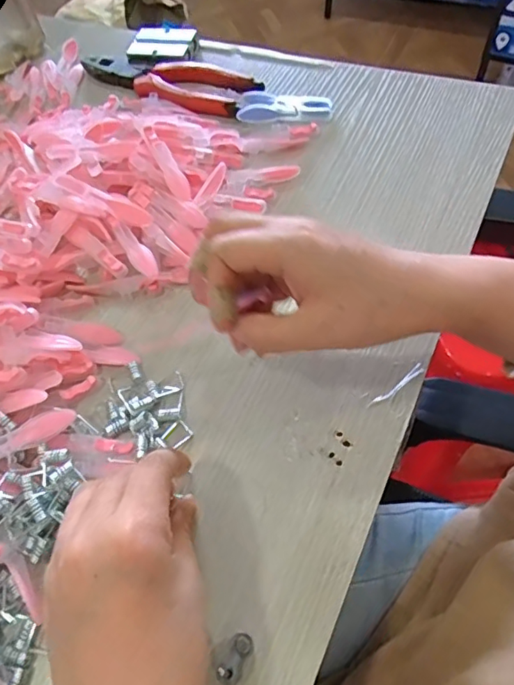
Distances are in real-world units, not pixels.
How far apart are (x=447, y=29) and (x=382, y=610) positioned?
1943 mm

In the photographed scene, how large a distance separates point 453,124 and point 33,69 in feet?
1.352

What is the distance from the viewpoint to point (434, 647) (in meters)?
0.309

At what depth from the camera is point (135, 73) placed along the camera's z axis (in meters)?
0.503

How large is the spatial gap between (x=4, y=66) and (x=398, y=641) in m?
0.643

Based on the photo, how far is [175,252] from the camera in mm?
372

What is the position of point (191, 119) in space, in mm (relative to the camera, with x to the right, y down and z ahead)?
(-55, -190, 449)

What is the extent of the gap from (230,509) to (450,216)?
25.4cm

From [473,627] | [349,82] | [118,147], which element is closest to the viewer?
[473,627]

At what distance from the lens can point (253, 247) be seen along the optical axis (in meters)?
0.254

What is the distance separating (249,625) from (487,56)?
1.654 meters

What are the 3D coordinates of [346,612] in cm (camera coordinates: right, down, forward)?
(5.7, 17.2, 33.6)

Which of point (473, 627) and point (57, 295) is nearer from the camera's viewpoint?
point (473, 627)

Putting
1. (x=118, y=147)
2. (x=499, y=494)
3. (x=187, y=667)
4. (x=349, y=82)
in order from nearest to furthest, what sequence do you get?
(x=187, y=667), (x=499, y=494), (x=118, y=147), (x=349, y=82)

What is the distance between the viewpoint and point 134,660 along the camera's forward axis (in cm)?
19.7

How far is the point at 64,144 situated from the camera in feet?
1.407

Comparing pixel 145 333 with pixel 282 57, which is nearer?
pixel 145 333

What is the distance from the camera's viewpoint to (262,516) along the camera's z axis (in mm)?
289

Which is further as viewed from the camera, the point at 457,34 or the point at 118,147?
the point at 457,34

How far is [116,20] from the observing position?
1315 mm

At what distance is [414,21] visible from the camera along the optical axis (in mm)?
1762

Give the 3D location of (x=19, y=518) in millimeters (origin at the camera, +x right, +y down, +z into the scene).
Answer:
(-133, 99, 295)

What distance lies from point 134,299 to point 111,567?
0.211 m
